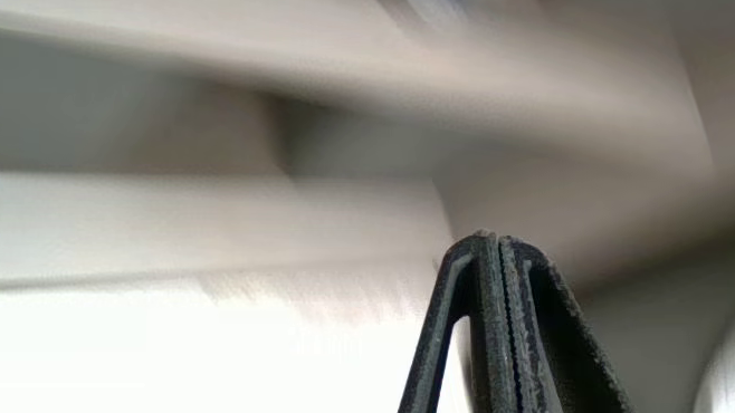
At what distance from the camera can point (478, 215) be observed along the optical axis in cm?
97.7

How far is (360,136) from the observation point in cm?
87.1

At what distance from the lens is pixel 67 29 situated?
0.405m

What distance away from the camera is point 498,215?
951 mm

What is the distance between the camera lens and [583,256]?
0.851 metres
